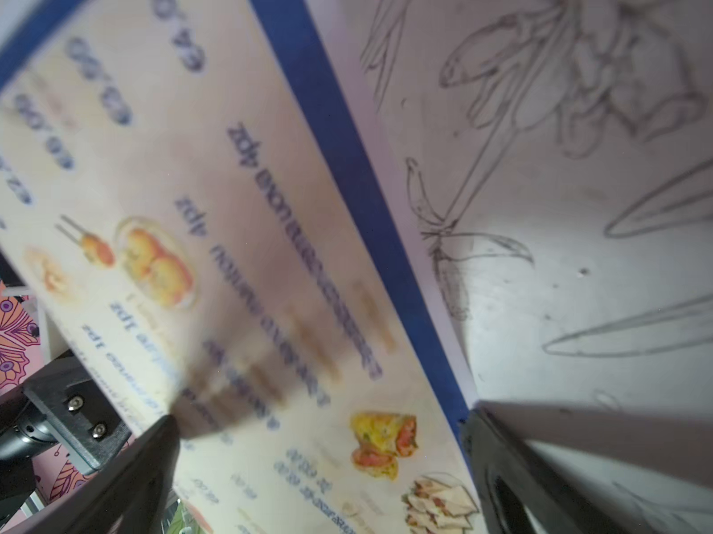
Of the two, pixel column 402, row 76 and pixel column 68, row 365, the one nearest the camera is pixel column 402, row 76.
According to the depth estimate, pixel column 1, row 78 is 2.1 inches from the camera.
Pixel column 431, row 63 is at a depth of 2.7 inches.
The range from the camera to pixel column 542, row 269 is 2.8 inches.
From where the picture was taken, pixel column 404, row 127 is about 3.1 inches away.
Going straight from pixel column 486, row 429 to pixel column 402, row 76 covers 3.6 inches.
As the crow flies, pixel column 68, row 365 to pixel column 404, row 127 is 8.7 inches.
